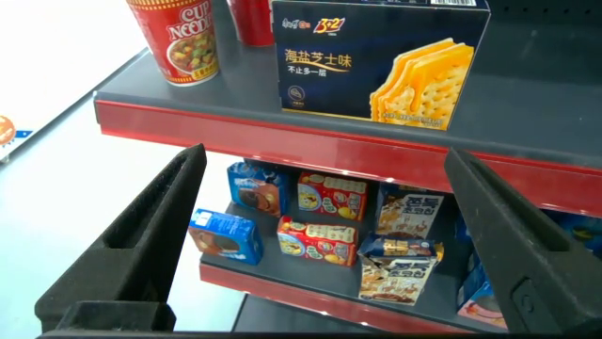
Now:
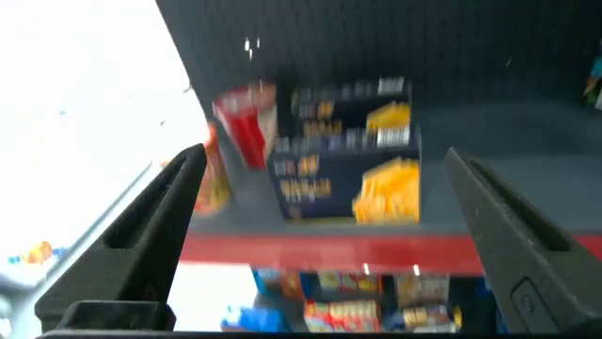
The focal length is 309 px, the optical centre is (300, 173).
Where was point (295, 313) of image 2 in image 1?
[268, 227]
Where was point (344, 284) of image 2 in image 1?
[324, 207]
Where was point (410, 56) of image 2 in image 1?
out of view
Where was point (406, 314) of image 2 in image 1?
[387, 244]
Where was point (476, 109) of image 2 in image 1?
[530, 23]
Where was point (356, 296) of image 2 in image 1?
[334, 221]
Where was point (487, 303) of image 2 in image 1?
[464, 248]
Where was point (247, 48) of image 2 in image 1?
out of view
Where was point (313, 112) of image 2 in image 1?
out of view
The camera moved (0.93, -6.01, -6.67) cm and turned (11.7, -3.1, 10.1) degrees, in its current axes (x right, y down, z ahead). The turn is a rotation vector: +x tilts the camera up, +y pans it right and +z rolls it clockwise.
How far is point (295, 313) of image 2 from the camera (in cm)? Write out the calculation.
Same point in image 1: (268, 227)
Lens distortion: small
Without the rotation = (268, 227) rotated by (-11.7, 3.1, -10.1) degrees = (300, 298)
Shift in y = 298 − 313 = -15 px
Pixels from centre = 298 − 173 = 125 px
Depth = (focal length × move down − pixels from centre × move ahead) / shift = (309 × (-6.01) − 125 × (-6.67)) / (-15) = (-1857.09 − (-833.75)) / (-15) = -1023.34 / (-15) = 68.2 cm
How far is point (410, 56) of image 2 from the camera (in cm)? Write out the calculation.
Same point in image 1: out of view, so can't triangulate
Estimated depth ≈ 45.4 cm
